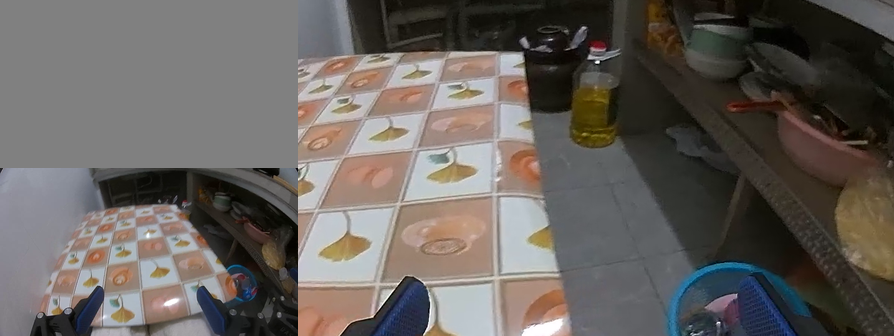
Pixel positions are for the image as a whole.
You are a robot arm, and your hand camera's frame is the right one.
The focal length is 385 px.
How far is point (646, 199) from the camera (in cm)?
109.5
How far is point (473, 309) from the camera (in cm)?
25.3
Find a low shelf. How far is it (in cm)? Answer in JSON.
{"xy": [794, 190], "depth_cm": 56.7}
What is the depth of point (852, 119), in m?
0.544
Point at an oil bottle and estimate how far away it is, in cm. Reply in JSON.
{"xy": [595, 102], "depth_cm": 124.0}
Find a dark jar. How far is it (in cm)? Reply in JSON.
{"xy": [550, 71], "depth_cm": 135.6}
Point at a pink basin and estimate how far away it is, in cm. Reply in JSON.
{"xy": [818, 152], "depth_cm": 54.3}
